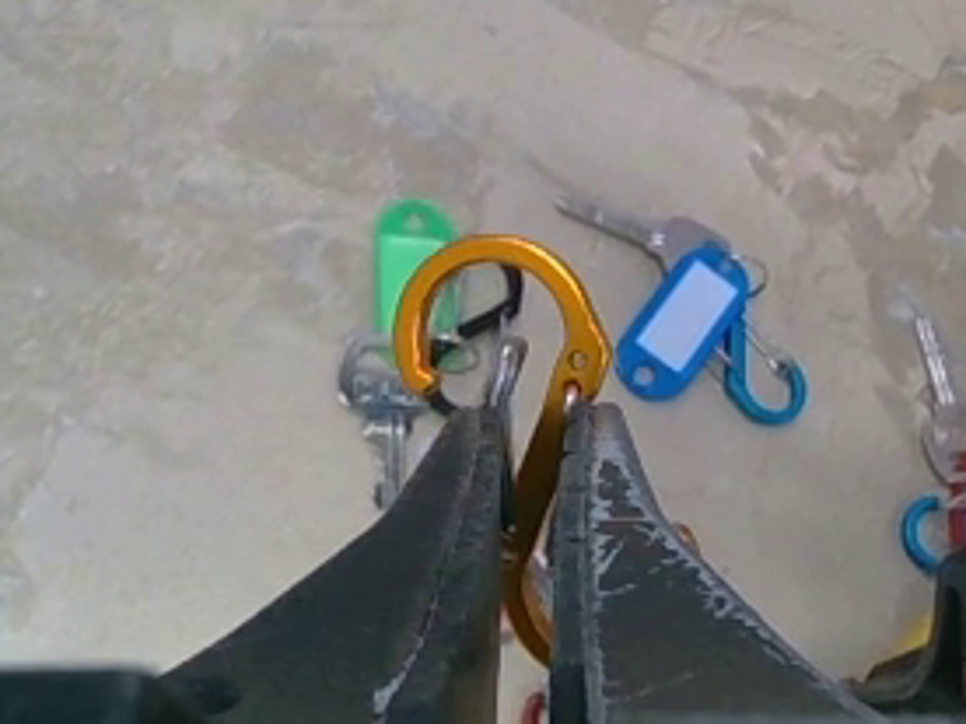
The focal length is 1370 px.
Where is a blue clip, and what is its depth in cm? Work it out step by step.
Position in the image: (694, 306)
Opposite edges: (638, 392), (731, 257)
Apparent size = √((731 − 638)² + (392 − 257)²) = 164 px
Real size ≈ 4.7 cm
Depth = focal length × real size ÷ apparent size = 1370 × 4.7 ÷ 164 = 39.3 cm
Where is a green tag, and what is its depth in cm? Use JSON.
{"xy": [414, 218], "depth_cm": 36.5}
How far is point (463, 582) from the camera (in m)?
0.093
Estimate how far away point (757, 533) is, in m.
0.368
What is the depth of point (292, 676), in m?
0.075
